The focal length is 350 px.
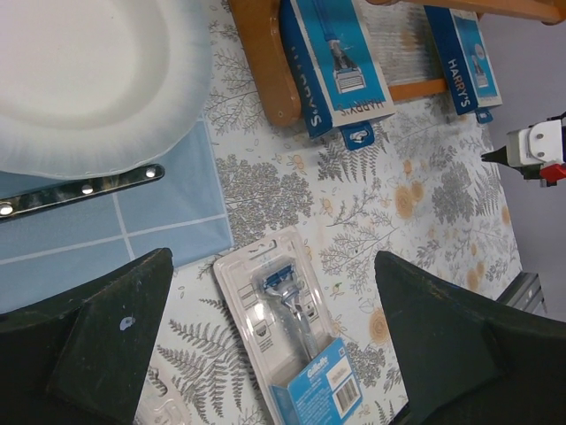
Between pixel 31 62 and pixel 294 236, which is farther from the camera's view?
pixel 294 236

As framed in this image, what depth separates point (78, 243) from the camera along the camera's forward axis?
0.747ft

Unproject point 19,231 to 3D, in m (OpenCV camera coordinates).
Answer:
(-0.158, 0.010, 0.211)

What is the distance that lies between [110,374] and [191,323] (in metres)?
0.184

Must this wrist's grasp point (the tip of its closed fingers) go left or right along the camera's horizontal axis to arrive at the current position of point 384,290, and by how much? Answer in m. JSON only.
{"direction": "right", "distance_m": 0.045}

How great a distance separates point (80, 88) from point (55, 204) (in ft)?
0.269

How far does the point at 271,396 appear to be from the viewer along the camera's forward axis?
0.298 metres

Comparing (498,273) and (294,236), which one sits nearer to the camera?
(294,236)

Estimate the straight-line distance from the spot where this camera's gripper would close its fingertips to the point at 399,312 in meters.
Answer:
0.055

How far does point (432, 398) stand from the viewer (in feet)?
0.315

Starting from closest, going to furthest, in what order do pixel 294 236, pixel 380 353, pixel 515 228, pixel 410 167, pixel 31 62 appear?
pixel 31 62
pixel 294 236
pixel 380 353
pixel 410 167
pixel 515 228

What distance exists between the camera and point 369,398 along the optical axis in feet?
1.273

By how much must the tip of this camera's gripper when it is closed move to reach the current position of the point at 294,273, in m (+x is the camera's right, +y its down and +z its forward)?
(0.018, 0.036, 0.181)

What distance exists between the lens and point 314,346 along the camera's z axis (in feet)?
1.037

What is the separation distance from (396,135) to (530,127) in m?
0.156

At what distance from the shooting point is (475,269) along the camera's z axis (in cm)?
58.7

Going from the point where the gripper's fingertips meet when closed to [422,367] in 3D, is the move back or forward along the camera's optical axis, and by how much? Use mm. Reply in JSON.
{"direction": "back", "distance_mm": 46}

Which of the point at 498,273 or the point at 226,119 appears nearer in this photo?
the point at 226,119

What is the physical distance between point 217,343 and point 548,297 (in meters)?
0.803

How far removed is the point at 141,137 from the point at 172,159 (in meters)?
0.047

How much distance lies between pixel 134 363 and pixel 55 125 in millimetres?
168

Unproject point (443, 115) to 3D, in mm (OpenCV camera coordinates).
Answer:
(285, -171, 587)

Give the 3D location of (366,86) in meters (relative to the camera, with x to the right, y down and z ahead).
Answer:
(0.094, -0.135, 0.360)

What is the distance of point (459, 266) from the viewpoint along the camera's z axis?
1.819 feet

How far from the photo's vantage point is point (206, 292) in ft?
0.938

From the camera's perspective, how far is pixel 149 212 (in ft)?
0.853

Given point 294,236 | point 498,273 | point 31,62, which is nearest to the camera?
point 31,62
